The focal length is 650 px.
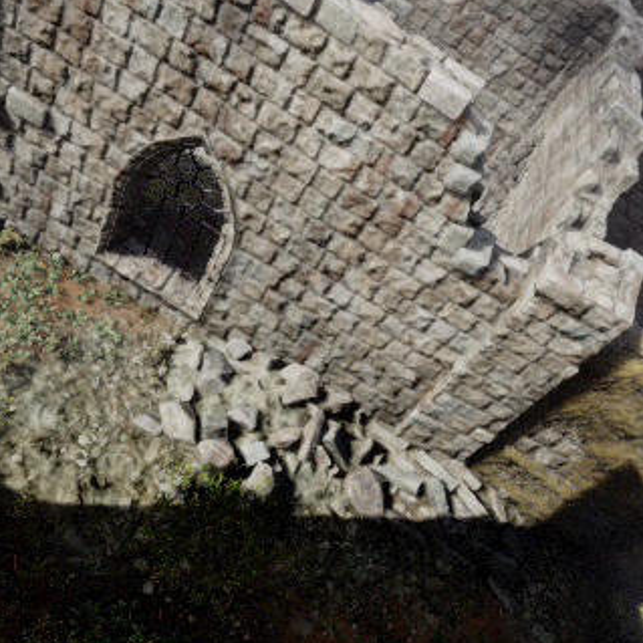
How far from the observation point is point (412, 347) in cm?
1049

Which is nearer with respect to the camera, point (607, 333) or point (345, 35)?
point (345, 35)

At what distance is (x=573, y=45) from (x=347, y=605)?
13877mm

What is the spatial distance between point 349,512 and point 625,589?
5757 millimetres

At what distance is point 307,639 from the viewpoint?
359 inches

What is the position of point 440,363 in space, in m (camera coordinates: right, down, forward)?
(1.99, 0.68, 10.51)

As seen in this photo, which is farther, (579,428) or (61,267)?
(61,267)

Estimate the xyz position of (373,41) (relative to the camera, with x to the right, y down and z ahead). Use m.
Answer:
(0.67, -3.43, 7.73)

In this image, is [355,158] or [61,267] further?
[61,267]

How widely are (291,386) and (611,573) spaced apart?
23.2ft

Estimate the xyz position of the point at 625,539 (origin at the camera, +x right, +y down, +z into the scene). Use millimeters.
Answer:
(5730, 4061, 11828)

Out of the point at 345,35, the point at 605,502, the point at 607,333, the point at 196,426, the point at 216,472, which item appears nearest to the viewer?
the point at 345,35

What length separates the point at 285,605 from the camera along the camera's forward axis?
9.30 metres

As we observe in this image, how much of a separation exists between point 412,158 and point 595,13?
9951mm

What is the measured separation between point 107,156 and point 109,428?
4.14 m

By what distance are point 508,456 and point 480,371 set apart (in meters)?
2.24

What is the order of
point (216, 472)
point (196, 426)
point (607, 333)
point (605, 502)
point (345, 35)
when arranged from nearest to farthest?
point (345, 35)
point (607, 333)
point (216, 472)
point (196, 426)
point (605, 502)

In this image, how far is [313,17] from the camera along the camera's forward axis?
7.80 m

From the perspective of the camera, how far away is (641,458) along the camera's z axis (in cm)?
1030

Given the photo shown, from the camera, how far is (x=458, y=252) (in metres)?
9.02

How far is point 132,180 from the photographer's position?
34.0 ft

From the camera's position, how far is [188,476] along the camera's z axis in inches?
378

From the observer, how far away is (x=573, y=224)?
34.4 ft
